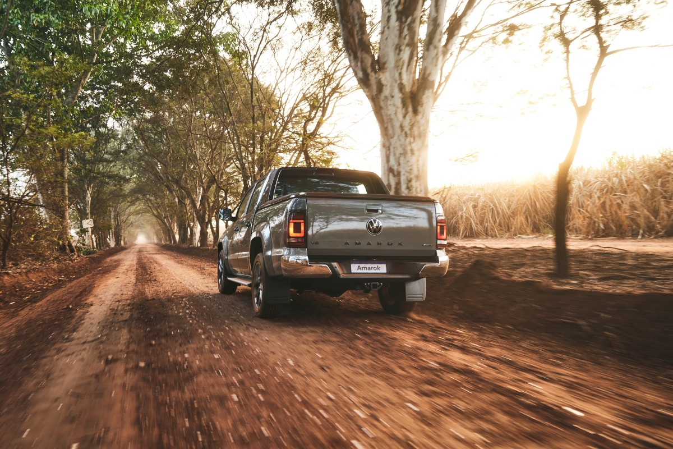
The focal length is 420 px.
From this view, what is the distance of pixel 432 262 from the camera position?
487 centimetres

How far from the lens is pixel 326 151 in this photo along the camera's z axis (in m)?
15.7

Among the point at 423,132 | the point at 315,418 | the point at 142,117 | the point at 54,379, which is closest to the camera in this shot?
the point at 315,418

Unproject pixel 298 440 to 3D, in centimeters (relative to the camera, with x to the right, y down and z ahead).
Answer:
(-20, 114, 220)

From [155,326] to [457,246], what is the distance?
632cm

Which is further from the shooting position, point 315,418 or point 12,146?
point 12,146

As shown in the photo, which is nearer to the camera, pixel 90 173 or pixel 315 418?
pixel 315 418

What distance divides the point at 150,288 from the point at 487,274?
6.96 metres

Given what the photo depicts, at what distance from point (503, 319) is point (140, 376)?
402 cm

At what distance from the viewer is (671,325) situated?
377 centimetres

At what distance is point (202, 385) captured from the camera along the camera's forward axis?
3049mm

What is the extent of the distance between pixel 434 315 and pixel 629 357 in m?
2.41

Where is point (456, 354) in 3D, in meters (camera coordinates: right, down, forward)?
(1.09, 1.18, 3.77)

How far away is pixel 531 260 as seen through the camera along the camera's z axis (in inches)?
279

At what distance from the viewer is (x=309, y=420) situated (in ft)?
8.04

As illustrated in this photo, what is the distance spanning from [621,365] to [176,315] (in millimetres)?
5188

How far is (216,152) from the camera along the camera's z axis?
26.9 m

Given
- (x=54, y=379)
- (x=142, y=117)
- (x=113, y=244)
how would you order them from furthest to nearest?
(x=113, y=244) → (x=142, y=117) → (x=54, y=379)

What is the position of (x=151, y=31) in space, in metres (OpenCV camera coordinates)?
(-6.87, -7.18, 15.48)

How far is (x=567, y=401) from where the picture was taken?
2691 millimetres

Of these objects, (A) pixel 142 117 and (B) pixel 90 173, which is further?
(B) pixel 90 173

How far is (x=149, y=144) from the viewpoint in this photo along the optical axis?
88.2 feet

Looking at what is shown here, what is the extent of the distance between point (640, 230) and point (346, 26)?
6.79 m
